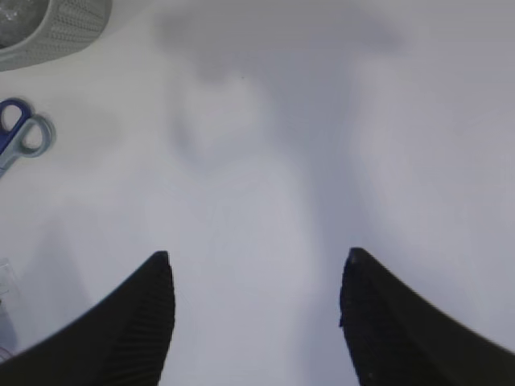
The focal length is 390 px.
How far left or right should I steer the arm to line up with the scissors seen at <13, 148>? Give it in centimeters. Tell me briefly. 20 centimeters to the left or so.
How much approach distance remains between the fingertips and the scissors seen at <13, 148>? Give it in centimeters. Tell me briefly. The scissors seen at <13, 148>: 22 centimeters.
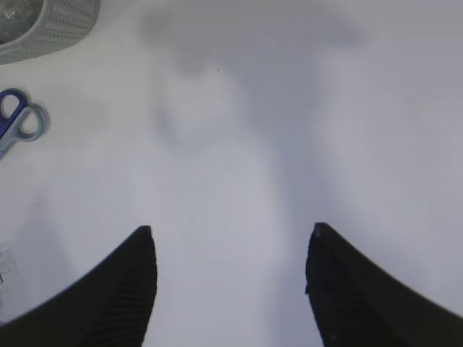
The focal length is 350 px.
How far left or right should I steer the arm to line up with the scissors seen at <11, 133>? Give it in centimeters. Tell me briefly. 20 centimeters to the left or so.
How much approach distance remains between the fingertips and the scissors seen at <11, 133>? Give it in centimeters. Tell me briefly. The scissors seen at <11, 133>: 22 centimeters.
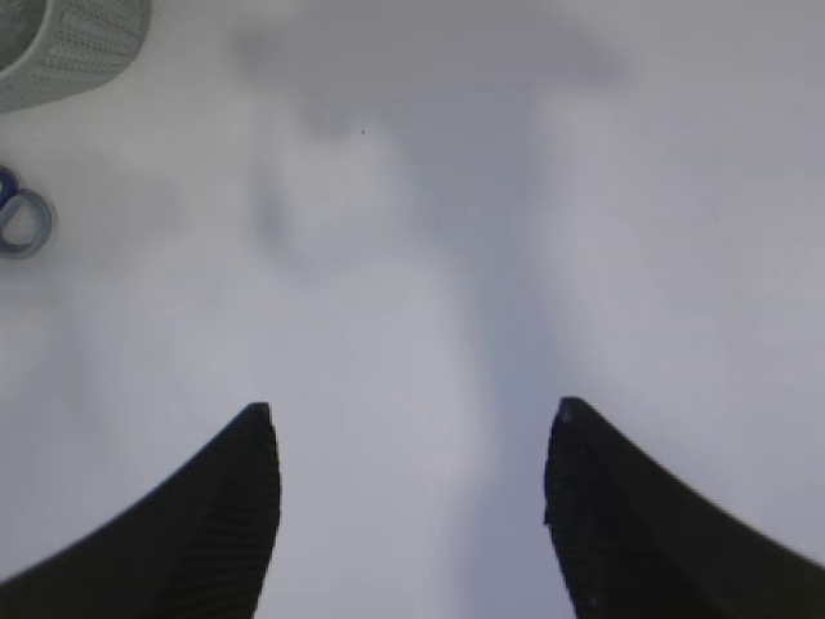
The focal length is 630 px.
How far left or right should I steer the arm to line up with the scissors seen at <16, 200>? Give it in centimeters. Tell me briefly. 19 centimeters to the left or so.
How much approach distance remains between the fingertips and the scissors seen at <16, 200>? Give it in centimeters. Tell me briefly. The scissors seen at <16, 200>: 21 centimeters.
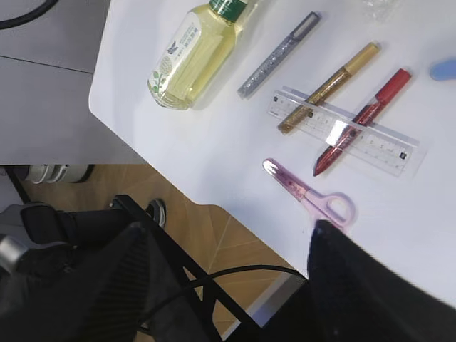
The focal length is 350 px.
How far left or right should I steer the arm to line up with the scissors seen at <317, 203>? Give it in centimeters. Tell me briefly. 10 centimeters to the right or so.
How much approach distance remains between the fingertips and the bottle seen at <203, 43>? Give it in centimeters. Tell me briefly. The bottle seen at <203, 43>: 36 centimeters.
